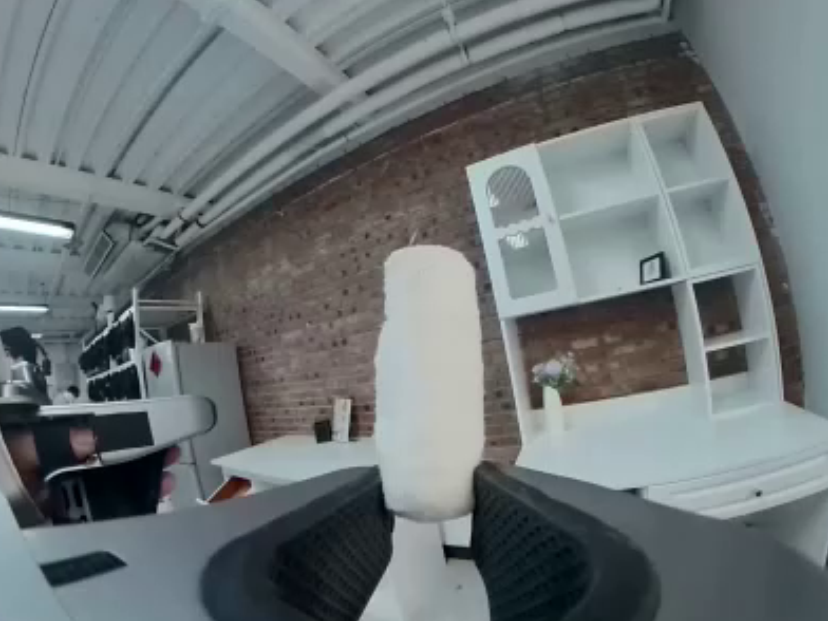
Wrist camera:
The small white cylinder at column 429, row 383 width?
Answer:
The real width of the small white cylinder at column 429, row 383 is roughly 1.4 inches.
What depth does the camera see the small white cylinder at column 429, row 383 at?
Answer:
The camera sees the small white cylinder at column 429, row 383 at a depth of 4.0 inches.
